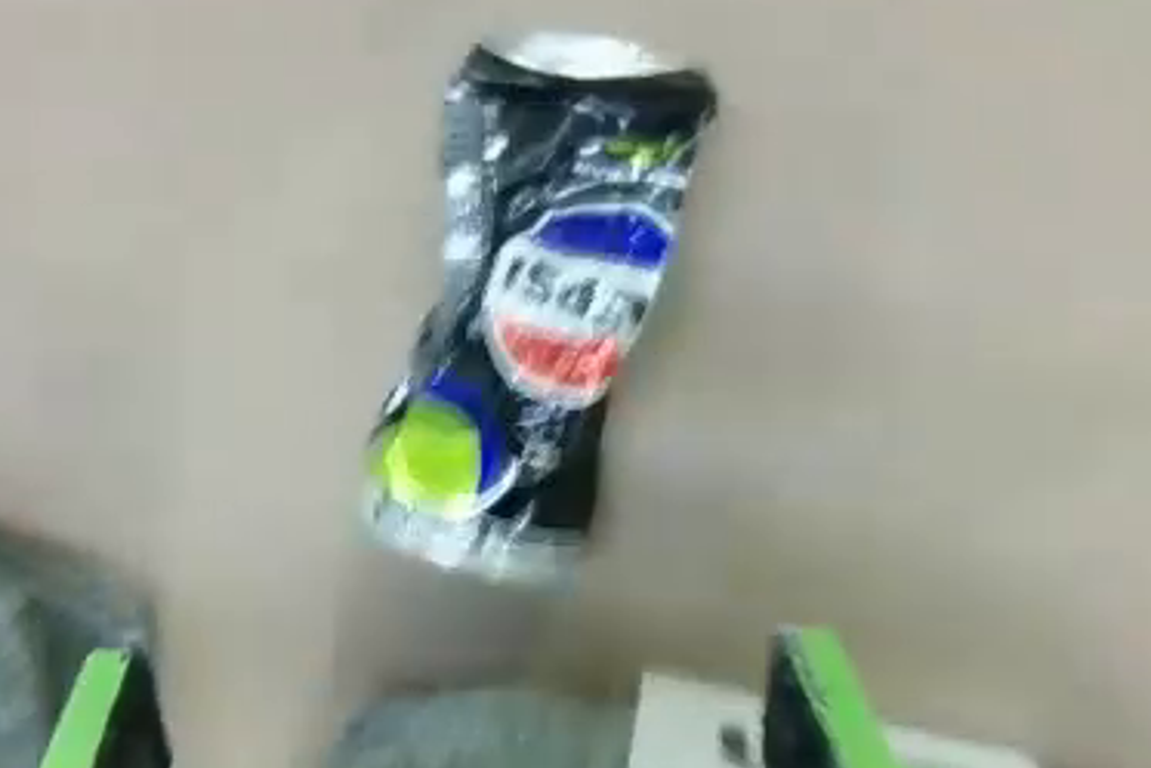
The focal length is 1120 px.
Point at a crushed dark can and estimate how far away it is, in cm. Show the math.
Location: (572, 128)
Opposite edges: (442, 565), (599, 39)
Apparent span = √((599 - 442)² + (565 - 39)²) = 549 px
True span ≈ 13.0 cm
Depth = focal length · true span / apparent span = 1120 · 13.0 / 549 = 26.5 cm
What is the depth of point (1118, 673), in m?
0.262
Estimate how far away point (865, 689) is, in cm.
27.6
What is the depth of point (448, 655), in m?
0.299
